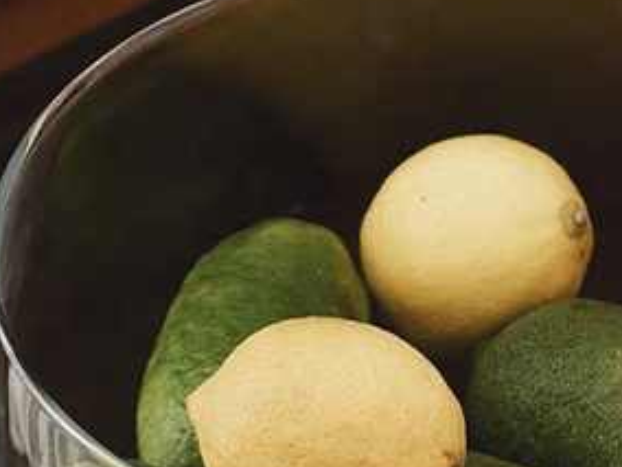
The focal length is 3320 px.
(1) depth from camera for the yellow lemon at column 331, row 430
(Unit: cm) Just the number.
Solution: 88.8
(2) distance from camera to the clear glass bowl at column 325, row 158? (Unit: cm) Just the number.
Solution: 103.9
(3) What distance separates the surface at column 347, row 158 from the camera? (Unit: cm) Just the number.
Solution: 104.1
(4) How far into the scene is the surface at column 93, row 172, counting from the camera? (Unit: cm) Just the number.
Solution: 100.2
